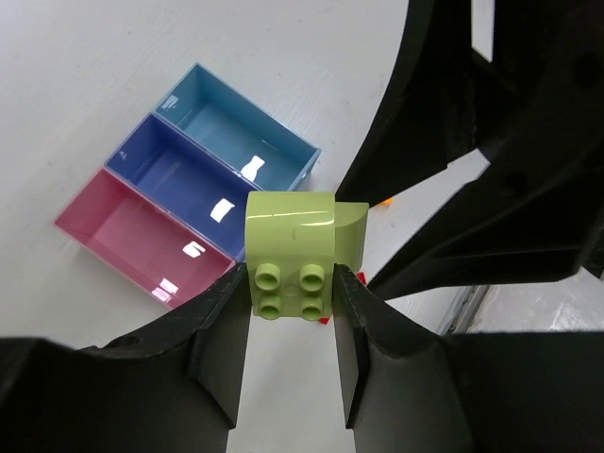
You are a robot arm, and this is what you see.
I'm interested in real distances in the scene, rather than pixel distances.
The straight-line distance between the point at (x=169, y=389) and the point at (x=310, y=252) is 0.074 m.
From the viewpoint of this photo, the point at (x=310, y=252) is 0.129 m away.
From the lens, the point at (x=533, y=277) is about 0.143 m away.
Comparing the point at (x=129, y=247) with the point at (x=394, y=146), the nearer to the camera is the point at (x=394, y=146).
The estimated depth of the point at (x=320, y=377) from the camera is 0.428 m.
